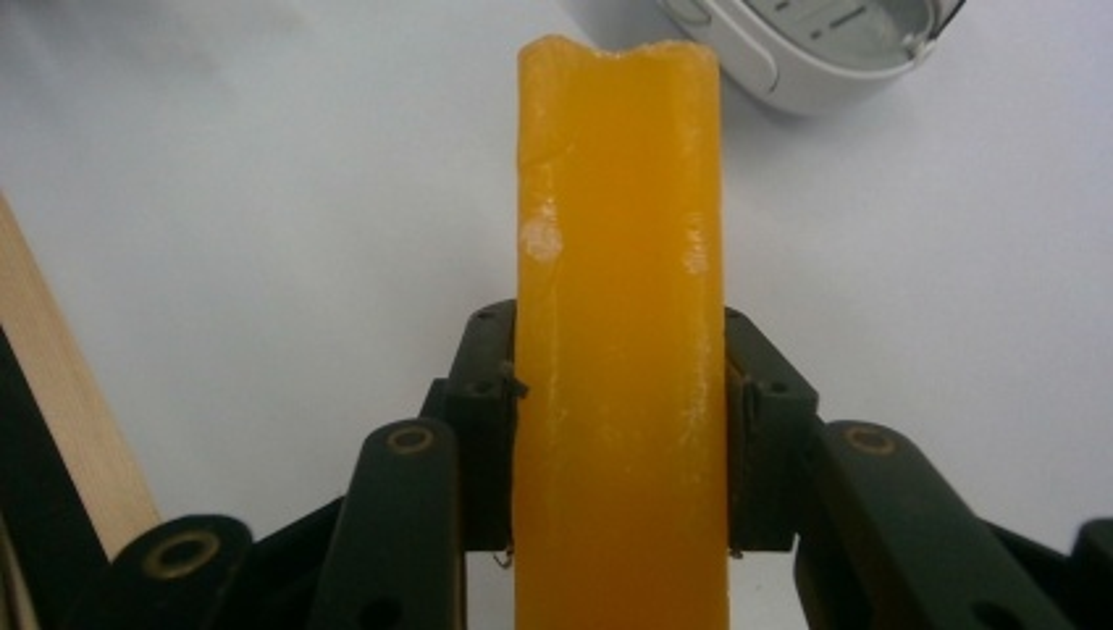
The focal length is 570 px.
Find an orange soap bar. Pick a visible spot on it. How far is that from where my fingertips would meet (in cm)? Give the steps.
Where the fingertips would meet: at (600, 347), depth ≈ 11.2 cm
Orange soap bar: at (620, 444), depth ≈ 7.9 cm
Forward = object depth − fingertip depth = 7.9 − 11.2 = -3.3 cm
Right of the fingertips ≈ 0.0 cm
Down from the fingertips ≈ 1.2 cm
Distance = √(forward² + right² + down²) = √((-3.3)² + 0.0² + 1.2²) = 3.5 cm
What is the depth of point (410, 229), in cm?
22.2
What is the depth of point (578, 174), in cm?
8.3
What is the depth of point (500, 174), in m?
0.227
